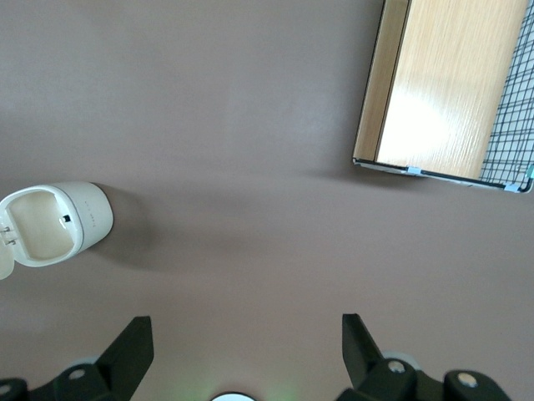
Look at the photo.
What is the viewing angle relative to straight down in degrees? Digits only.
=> 10
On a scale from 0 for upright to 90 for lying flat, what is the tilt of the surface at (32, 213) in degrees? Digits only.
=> 8
